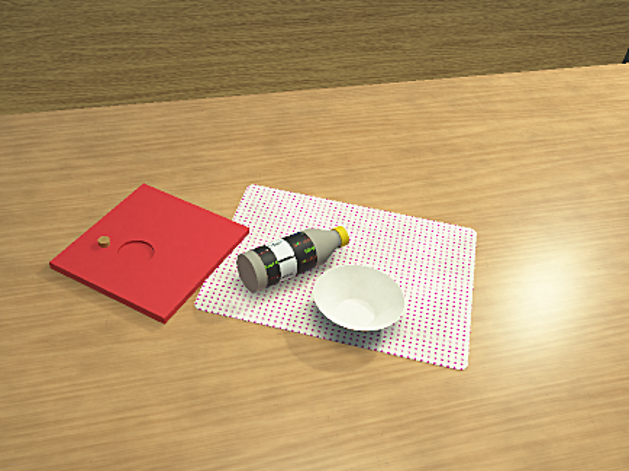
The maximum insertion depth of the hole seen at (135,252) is 5 mm.
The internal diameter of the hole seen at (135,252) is 52 mm.
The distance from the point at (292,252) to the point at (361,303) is 117 mm.
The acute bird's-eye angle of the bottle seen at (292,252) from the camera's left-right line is 35 degrees.
